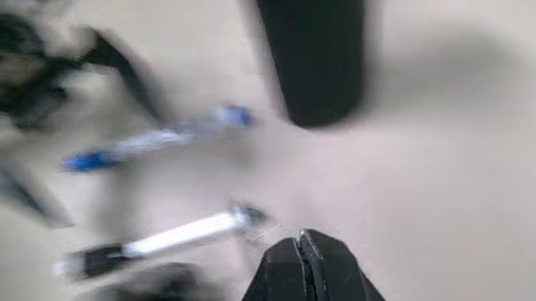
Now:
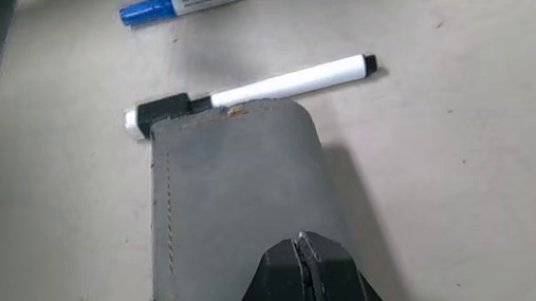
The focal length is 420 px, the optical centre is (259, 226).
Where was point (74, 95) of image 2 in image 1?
[22, 237]
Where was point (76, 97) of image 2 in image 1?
[24, 239]
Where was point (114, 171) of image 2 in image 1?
out of view
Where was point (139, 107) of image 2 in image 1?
[70, 253]
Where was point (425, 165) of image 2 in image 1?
hidden
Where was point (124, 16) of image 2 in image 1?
[64, 165]
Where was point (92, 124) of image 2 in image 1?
[36, 264]
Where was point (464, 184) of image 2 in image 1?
out of view
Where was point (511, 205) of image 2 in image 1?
out of view
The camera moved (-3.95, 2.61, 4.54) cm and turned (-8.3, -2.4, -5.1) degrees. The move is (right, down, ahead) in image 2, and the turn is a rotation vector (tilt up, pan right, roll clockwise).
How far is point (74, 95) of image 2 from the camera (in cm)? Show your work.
In image 1: (22, 237)
Lens distortion: small
With the camera's turn undone = (22, 237) rotated by (8.3, 2.4, 5.1) degrees = (45, 156)
Parallax in y = 156 − 95 = 61 px
Pixels from centre = 156 − 226 = -70 px
Depth = (focal length × move down − pixels from centre × move ahead) ÷ parallax = (420 × 2.61 − (-70) × 4.54) ÷ 61 = (1096.2 − (-317.8)) ÷ 61 = 1414 ÷ 61 = 23.2 cm
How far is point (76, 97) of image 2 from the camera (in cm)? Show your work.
In image 1: (24, 239)
Lens distortion: small
With the camera's turn undone = (24, 239) rotated by (8.3, 2.4, 5.1) degrees = (47, 158)
Parallax in y = 158 − 97 = 61 px
Pixels from centre = 158 − 226 = -68 px
Depth = (focal length × move down − pixels from centre × move ahead) ÷ parallax = (420 × 2.61 − (-68) × 4.54) ÷ 61 = (1096.2 − (-308.72)) ÷ 61 = 1404.92 ÷ 61 = 23.0 cm
